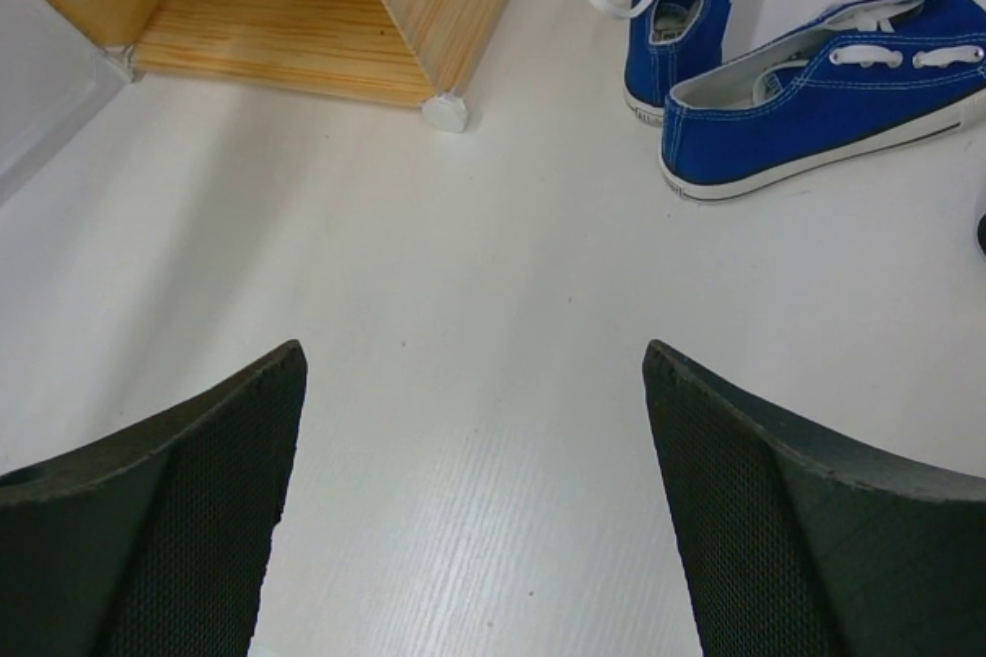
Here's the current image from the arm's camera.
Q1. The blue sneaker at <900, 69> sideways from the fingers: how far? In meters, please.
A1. It's 0.251 meters right.

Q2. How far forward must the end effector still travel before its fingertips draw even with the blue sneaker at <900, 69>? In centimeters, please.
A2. Roughly 24.7 centimeters.

